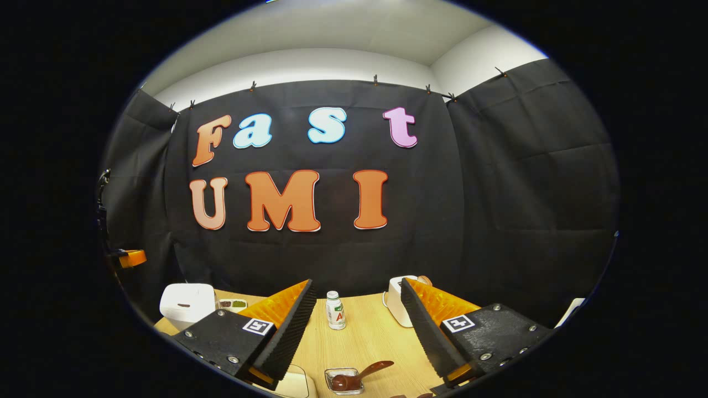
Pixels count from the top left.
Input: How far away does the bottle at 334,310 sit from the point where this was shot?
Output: 47 centimetres.
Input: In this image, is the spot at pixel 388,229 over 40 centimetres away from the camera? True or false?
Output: True.
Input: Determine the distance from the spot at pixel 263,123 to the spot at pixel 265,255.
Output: 79 centimetres.
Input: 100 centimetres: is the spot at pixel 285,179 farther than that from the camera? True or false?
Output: False.
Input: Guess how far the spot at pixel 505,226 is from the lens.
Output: 60 centimetres.
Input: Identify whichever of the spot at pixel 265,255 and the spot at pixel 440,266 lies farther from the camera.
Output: The spot at pixel 440,266.
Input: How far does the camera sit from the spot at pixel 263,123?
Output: 76 centimetres.
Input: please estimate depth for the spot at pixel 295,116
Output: 79 centimetres.
